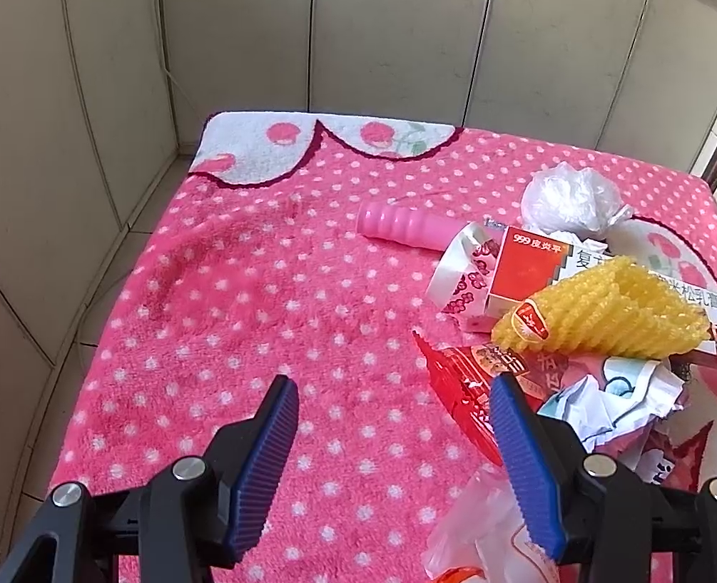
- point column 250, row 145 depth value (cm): 34.0
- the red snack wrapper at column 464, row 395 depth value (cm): 17.2
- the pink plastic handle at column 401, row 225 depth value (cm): 27.1
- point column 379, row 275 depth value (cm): 26.9
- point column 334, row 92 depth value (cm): 99.1
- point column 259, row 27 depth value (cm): 86.4
